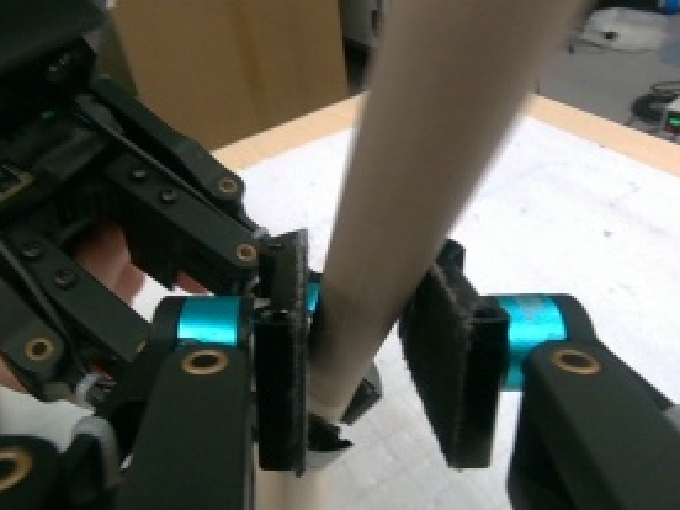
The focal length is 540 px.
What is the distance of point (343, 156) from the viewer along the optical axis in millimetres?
524

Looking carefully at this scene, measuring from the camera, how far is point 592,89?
201.3cm

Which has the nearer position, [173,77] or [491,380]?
[491,380]

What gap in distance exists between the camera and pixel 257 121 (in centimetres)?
197.1

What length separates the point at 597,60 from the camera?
219.5 centimetres

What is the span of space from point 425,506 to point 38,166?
0.721 feet

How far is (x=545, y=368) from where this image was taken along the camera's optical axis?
6.4cm

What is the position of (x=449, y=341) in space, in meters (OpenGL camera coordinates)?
(0.015, -0.012, -0.078)

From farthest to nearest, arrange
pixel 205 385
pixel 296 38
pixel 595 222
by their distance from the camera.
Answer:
pixel 296 38
pixel 595 222
pixel 205 385

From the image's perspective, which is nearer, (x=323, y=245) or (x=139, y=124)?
(x=139, y=124)

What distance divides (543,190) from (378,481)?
0.28 metres

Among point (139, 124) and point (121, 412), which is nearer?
point (121, 412)

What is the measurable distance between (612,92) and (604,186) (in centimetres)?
180.6

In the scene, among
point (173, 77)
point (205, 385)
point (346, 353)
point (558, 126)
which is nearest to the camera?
point (205, 385)

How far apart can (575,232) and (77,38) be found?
1.154ft

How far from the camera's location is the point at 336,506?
0.845 feet

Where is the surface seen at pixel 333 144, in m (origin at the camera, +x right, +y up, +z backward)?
(-0.007, 0.112, -0.544)

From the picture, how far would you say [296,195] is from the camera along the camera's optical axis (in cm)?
47.9

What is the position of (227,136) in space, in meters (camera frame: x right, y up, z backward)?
(-0.415, 0.436, -1.950)

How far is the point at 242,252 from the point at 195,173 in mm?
26

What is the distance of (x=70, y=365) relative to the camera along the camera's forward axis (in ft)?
0.38

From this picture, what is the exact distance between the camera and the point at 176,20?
1655 millimetres

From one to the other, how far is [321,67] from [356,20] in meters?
0.42
